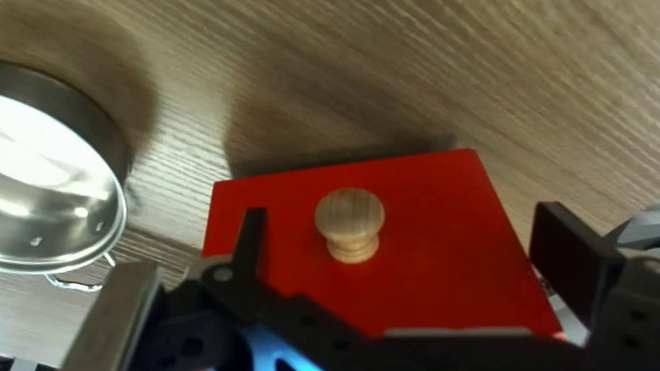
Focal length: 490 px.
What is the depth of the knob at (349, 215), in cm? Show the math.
True size ~ 2.7 cm
Edge pixels: (349, 187), (349, 264)
Size in the image = 264 - 187 = 77 px
Depth = focal length * true size / size in the image = 490 * 2.7 / 77 = 17.2 cm
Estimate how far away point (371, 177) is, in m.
0.205
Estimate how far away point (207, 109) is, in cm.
20.9
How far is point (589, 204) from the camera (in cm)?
24.9
